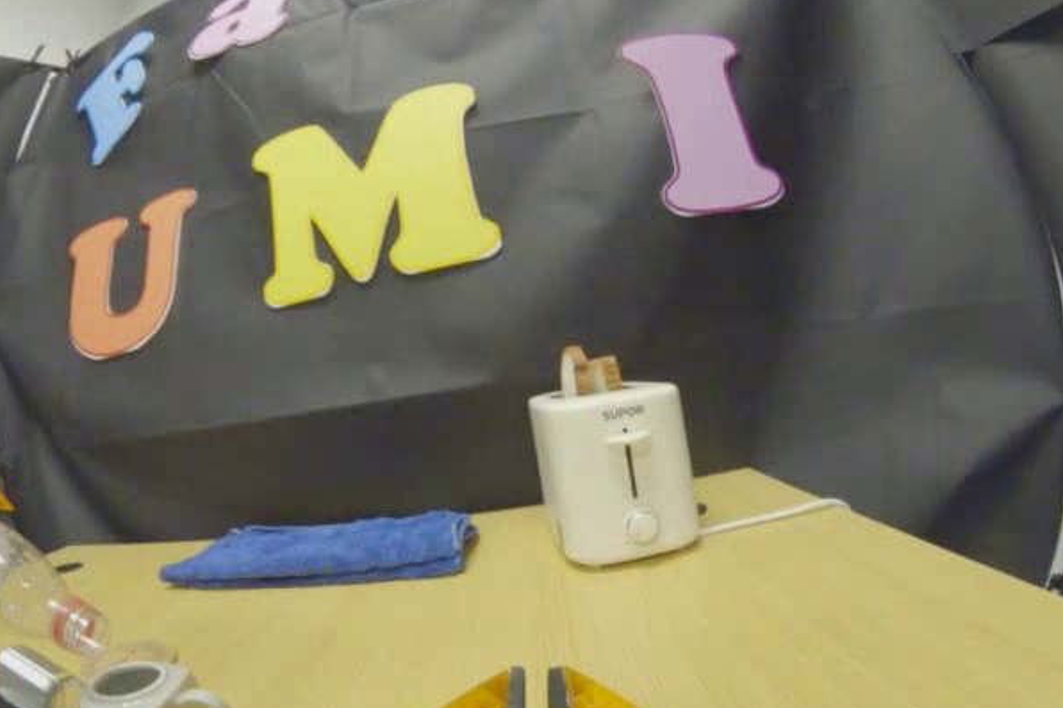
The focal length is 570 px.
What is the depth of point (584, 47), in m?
0.677
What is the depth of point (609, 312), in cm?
71.2
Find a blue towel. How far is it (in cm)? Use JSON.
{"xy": [373, 550], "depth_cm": 55.4}
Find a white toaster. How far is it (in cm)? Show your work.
Location: (612, 434)
Opposite edges: (540, 484), (689, 461)
Size in the image = √((689 - 540)² + (484 - 461)²) = 151 px
True size ≈ 13.5 cm
Depth = focal length · true size / size in the image = 570 · 13.5 / 151 = 51.0 cm
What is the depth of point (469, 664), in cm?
34.0
